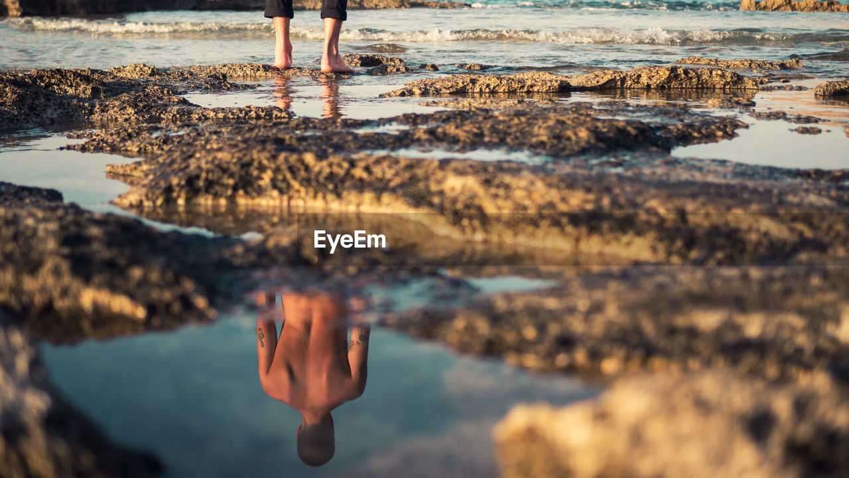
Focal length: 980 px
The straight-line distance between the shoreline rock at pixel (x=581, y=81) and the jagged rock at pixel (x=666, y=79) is 1.2ft.
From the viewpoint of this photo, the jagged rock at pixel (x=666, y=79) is 13.4ft away.
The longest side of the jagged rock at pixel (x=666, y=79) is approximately 2.7ft.
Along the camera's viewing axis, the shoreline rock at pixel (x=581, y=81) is 13.4ft out.
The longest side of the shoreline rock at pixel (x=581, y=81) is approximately 5.2ft.
